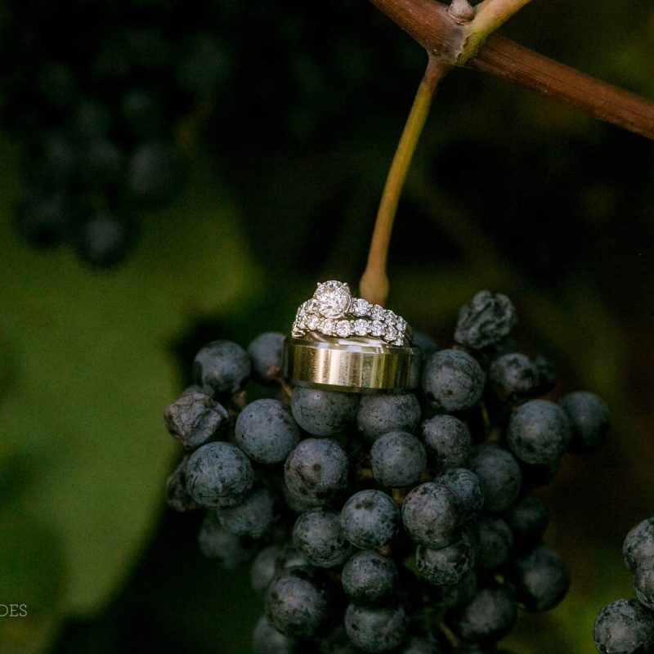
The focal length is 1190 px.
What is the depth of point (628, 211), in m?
0.24
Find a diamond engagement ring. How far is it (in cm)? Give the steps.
Pixel: (348, 316)
Endpoints: (299, 306), (410, 329)
Size in pixels = sqrt((410 - 299)^2 + (329 - 306)^2) = 113 px
Physical size: about 1.8 cm
Distance = focal length * physical size / size in pixels = 1190 * 1.8 / 113 = 19.0 cm
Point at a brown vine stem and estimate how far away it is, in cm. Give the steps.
Pixel: (396, 183)
Endpoints: (366, 298), (435, 58)
Size in pixels = sqrt((435 - 366)^2 + (298 - 58)^2) = 250 px
Physical size: about 4.2 cm
Distance = focal length * physical size / size in pixels = 1190 * 4.2 / 250 = 20.0 cm
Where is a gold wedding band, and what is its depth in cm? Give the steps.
Pixel: (350, 365)
Endpoints: (283, 360), (418, 369)
Size in pixels = sqrt((418 - 283)^2 + (369 - 360)^2) = 135 px
Physical size: about 2.1 cm
Distance = focal length * physical size / size in pixels = 1190 * 2.1 / 135 = 18.5 cm
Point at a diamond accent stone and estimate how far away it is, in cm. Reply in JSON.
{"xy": [332, 298], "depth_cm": 19.2}
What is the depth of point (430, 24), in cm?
18.1
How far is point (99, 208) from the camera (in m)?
0.23
